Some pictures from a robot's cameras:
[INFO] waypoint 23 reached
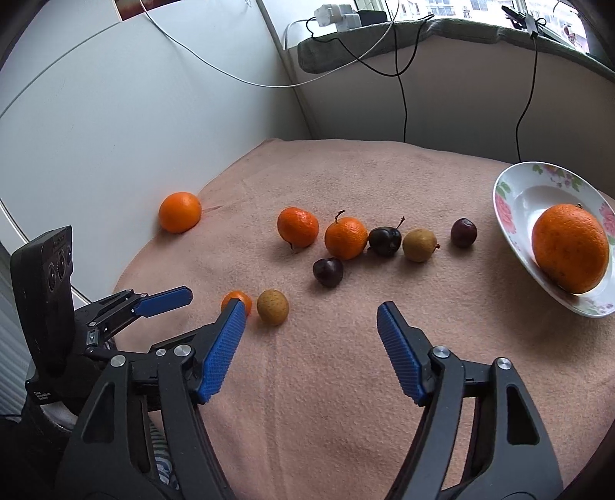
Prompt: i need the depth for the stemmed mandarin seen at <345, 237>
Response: Estimated at 18.6 cm.

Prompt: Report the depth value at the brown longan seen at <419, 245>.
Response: I'd say 16.6 cm.

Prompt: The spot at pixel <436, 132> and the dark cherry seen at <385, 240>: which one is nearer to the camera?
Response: Going with the dark cherry seen at <385, 240>.

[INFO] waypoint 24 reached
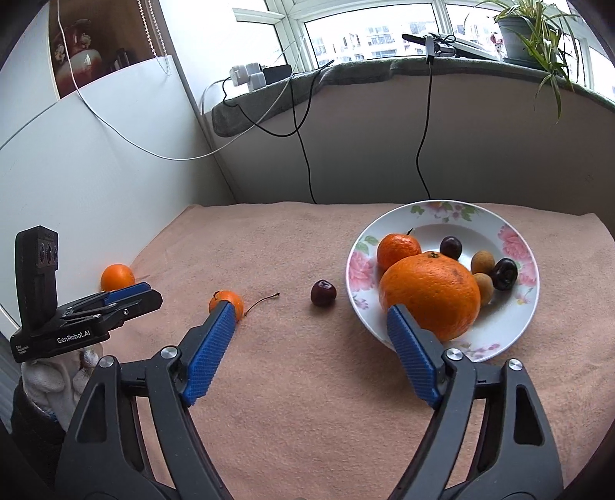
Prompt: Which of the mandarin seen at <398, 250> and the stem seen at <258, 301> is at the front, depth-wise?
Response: The closer one is the mandarin.

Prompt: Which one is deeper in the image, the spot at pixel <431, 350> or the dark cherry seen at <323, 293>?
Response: The dark cherry seen at <323, 293>, it's more distant.

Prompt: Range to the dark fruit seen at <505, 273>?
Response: The camera is 14.1 cm from the dark fruit seen at <505, 273>.

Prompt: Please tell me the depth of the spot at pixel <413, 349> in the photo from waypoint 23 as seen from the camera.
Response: 7.6 cm or so.

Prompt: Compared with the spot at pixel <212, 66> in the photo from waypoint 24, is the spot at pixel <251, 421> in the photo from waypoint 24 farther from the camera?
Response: No.

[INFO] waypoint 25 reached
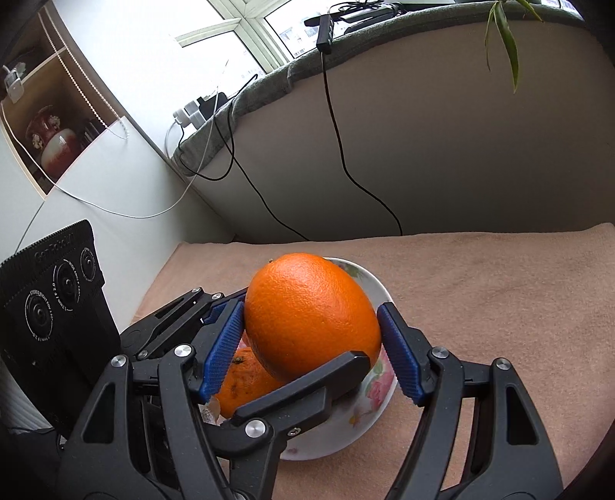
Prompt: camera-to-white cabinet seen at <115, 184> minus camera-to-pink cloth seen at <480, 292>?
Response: The white cabinet seen at <115, 184> is farther by 28.7 cm.

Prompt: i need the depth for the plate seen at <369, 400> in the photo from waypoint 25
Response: Roughly 12.4 cm from the viewpoint.

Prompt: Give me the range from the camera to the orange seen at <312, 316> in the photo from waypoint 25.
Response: Around 9.0 cm.

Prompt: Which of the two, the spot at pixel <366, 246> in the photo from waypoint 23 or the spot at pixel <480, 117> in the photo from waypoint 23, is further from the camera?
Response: The spot at pixel <480, 117> in the photo from waypoint 23 is further.

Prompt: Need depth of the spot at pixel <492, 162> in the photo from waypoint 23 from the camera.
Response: About 22.6 cm.

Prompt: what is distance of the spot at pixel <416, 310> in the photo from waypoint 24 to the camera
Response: 12.5 cm or so.

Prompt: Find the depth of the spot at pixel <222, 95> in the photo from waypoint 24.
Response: Depth: 51.7 cm.

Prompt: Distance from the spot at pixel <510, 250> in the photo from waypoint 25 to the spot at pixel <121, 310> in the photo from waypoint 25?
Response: Roughly 72.7 cm in a straight line.

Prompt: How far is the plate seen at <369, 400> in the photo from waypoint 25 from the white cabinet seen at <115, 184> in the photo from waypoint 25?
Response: That's roughly 65.5 cm.

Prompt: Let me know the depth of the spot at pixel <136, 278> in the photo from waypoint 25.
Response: 48.2 cm, roughly.

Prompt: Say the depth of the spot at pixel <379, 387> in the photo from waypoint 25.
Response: Approximately 12.6 cm.

